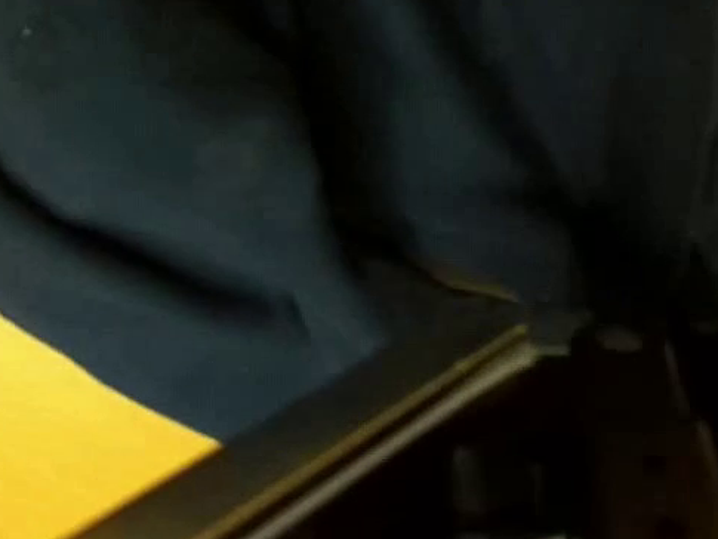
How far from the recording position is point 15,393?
1.374 ft

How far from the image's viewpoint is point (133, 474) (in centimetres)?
43.3

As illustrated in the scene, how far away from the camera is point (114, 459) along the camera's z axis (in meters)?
0.431

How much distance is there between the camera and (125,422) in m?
0.420
